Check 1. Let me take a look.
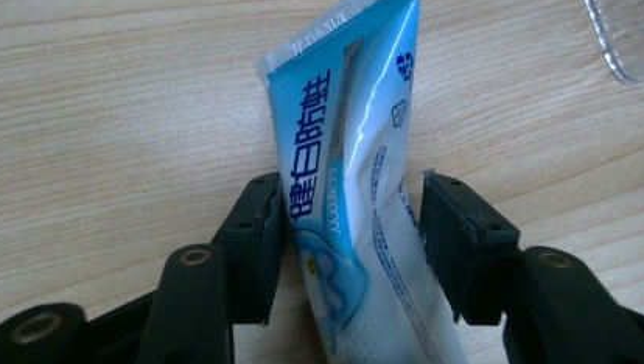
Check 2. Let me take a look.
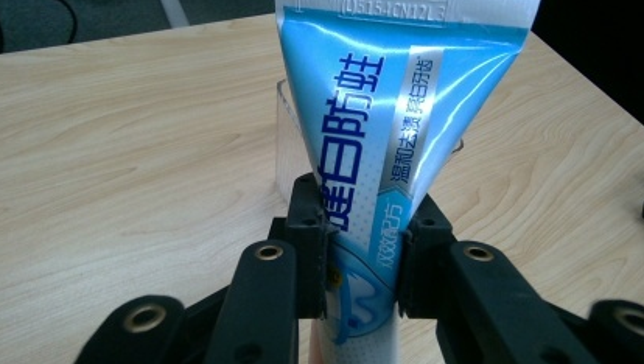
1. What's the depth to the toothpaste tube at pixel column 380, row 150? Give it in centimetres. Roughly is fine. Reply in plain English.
The toothpaste tube at pixel column 380, row 150 is at a depth of 8 cm.
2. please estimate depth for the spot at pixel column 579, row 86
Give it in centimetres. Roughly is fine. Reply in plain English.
The range from the camera to the spot at pixel column 579, row 86 is 50 cm.
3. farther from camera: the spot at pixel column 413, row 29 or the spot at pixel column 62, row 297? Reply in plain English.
Looking at the spot at pixel column 413, row 29 and the spot at pixel column 62, row 297, the one further back is the spot at pixel column 62, row 297.
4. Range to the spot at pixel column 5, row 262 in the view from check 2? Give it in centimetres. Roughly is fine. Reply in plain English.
Seen from the camera, the spot at pixel column 5, row 262 in the view from check 2 lies at a depth of 24 cm.
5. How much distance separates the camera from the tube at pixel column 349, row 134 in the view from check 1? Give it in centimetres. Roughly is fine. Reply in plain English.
The tube at pixel column 349, row 134 in the view from check 1 has a depth from the camera of 7 cm.
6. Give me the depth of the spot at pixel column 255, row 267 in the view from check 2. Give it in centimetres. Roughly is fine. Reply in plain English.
Seen from the camera, the spot at pixel column 255, row 267 in the view from check 2 lies at a depth of 7 cm.
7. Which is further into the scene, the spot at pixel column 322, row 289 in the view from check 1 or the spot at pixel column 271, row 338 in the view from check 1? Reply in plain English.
Of the spot at pixel column 322, row 289 in the view from check 1 and the spot at pixel column 271, row 338 in the view from check 1, the one farther from the camera is the spot at pixel column 271, row 338 in the view from check 1.
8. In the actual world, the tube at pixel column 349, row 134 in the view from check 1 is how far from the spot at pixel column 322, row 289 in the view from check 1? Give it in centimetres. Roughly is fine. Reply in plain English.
The real-world distance between the tube at pixel column 349, row 134 in the view from check 1 and the spot at pixel column 322, row 289 in the view from check 1 is approximately 3 cm.
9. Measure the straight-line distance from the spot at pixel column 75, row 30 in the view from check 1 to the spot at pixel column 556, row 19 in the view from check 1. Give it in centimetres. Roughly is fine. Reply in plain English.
The actual distance between the spot at pixel column 75, row 30 in the view from check 1 and the spot at pixel column 556, row 19 in the view from check 1 is close to 17 cm.
